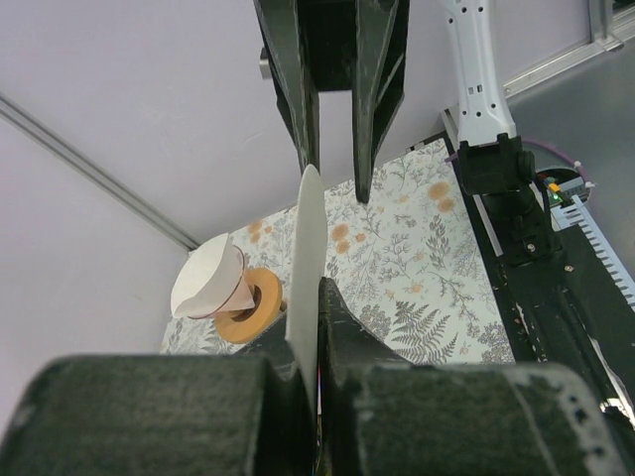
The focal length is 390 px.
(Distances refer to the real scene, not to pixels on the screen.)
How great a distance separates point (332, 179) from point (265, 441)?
2.931 feet

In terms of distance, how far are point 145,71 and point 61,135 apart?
264 millimetres

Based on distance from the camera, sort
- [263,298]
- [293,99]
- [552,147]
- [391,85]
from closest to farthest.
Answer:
[293,99] → [391,85] → [263,298] → [552,147]

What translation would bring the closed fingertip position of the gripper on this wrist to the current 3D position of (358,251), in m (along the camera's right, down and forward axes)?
(0.066, 0.003, 0.564)

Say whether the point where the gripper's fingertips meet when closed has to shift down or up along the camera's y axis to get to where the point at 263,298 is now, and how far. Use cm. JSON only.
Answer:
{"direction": "down", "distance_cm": 6.7}

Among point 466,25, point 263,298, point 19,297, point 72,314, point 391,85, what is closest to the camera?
point 391,85

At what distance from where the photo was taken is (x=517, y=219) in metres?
0.551

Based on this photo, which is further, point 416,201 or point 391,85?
point 416,201

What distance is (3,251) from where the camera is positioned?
68.5 centimetres

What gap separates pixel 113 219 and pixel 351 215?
562 millimetres

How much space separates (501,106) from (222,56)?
50.8cm

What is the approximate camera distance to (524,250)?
20.94 inches

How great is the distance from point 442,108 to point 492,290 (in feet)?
1.406

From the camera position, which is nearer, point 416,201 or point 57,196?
point 416,201

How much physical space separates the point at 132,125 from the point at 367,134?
2.638ft

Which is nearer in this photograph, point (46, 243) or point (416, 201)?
point (416, 201)

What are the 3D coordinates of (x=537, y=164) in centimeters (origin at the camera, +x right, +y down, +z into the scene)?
(33.9, -11.9, 61.1)

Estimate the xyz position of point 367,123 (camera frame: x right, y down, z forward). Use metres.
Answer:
(0.018, -0.048, 0.160)

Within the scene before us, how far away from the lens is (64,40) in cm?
69.1

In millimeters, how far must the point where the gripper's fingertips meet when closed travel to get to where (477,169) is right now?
413

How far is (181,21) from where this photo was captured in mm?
672

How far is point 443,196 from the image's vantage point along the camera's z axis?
0.679 meters

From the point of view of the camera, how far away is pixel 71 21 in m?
0.669

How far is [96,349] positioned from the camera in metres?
0.763

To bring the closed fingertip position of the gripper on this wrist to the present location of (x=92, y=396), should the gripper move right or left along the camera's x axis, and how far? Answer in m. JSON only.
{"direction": "left", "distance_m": 0.017}

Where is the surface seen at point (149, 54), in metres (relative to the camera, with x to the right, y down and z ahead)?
(-0.321, -0.342, 0.711)

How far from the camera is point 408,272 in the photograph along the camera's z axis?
62.8 centimetres
